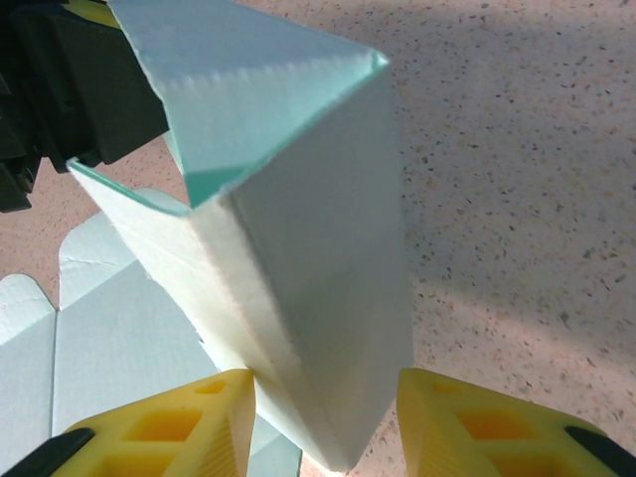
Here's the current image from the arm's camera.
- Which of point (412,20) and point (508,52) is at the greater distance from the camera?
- Point (412,20), I'd say.
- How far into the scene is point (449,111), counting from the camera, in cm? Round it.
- I'd estimate 23 cm.
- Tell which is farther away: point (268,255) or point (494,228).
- I think point (494,228).
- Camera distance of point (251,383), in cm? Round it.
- Approximately 9 cm.
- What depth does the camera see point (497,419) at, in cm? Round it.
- Close to 7 cm.
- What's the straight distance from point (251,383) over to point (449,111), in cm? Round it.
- Somewhere around 20 cm.
